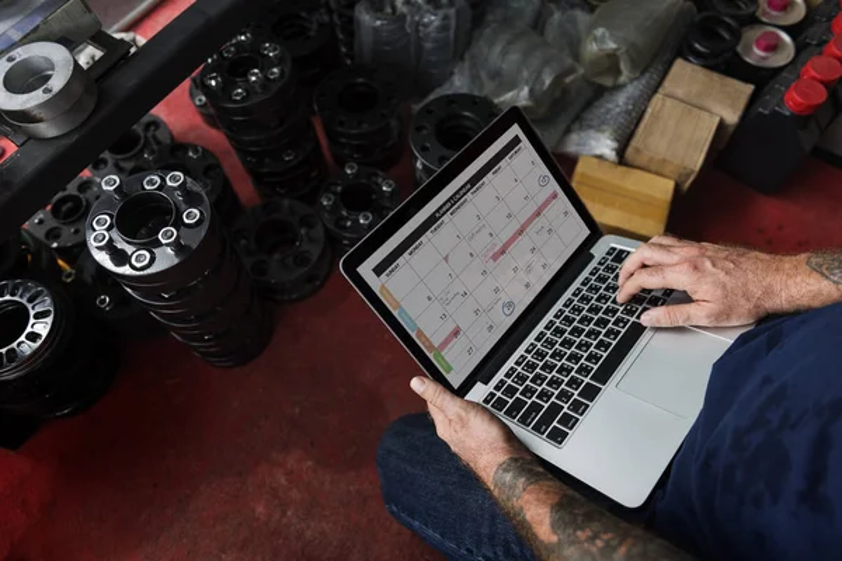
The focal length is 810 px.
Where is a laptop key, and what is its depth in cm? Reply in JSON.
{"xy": [618, 354], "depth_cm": 98.5}
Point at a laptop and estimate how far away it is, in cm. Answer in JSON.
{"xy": [538, 313], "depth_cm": 104.2}
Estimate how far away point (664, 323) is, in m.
0.969
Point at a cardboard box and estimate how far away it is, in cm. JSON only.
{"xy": [623, 198], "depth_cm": 140.5}
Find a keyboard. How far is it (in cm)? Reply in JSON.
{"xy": [573, 354], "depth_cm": 100.2}
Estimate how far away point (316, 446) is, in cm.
131.9
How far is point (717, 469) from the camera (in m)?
0.782
